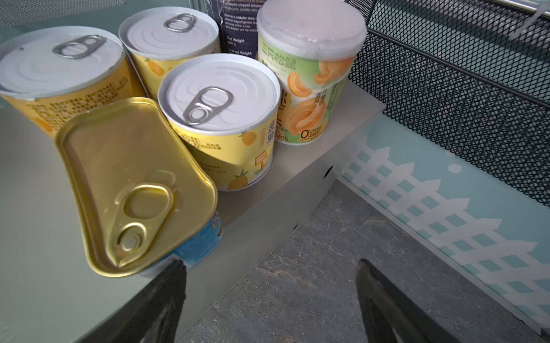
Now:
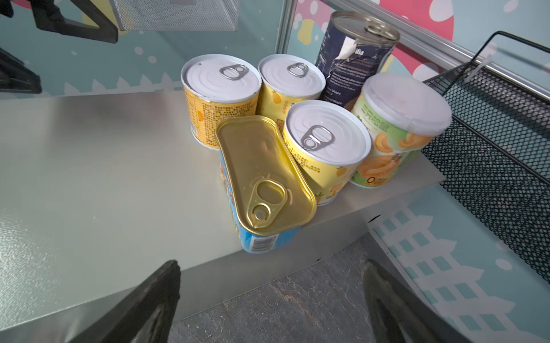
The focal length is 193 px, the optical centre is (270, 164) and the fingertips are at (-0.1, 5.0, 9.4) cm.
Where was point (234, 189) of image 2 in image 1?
[84, 221]
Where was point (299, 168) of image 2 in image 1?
[191, 152]
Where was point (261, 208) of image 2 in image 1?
[132, 231]
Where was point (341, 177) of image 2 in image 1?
[256, 144]
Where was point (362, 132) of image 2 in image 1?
[270, 79]
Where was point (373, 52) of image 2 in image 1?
out of view
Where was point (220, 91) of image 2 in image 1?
[55, 80]
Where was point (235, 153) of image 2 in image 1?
[93, 162]
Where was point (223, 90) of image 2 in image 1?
[60, 77]
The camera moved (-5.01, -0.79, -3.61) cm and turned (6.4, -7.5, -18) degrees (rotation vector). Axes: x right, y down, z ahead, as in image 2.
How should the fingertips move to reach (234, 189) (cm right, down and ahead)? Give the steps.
Same point in image 1: (84, 221)
Lens distortion: small
Without the rotation = (84, 221) rotated by (-6.4, 7.5, 18) degrees = (114, 185)
Shift in x = 114 - 234 = -120 px
Pixels from centre = 114 - 270 = -156 px
Depth = (focal length * move right - pixels from centre * move ahead) / shift = (193 * (-5.01) - (-156) * (-3.61)) / (-120) = (-966.93 - 563.16) / (-120) = -1530.09 / (-120) = 12.8 cm
Right of the camera = (x - centre x) * depth / focal length = (234 - 270) * 12.8 / 193 = -2.4 cm
Down from the camera = (y - centre y) * depth / focal length = (189 - 164) * 12.8 / 193 = 1.7 cm
Offset = (right, down, depth) - fingertips = (-2.4, 1.7, 12.8) - (-0.1, 5.0, 9.4) = (-2.3, -3.3, 3.4) cm
Would closing now pinch that exact spot? no
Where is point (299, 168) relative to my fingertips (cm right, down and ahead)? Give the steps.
Same point in image 1: (191, 152)
Lens distortion: small
Without the rotation = (191, 152) rotated by (-6.4, 7.5, 18) degrees = (223, 154)
Shift in x = 223 - 299 = -76 px
Pixels from centre = 223 - 270 = -47 px
Depth = (focal length * move right - pixels from centre * move ahead) / shift = (193 * (-5.01) - (-47) * (-3.61)) / (-76) = (-966.93 - 169.67) / (-76) = -1136.6 / (-76) = 15.0 cm
Right of the camera = (x - centre x) * depth / focal length = (299 - 270) * 15.0 / 193 = 2.3 cm
Down from the camera = (y - centre y) * depth / focal length = (168 - 164) * 15.0 / 193 = 0.3 cm
Offset = (right, down, depth) - fingertips = (2.3, 0.3, 15.0) - (-0.1, 5.0, 9.4) = (2.4, -4.7, 5.6) cm
Would closing now pinch that exact spot? no
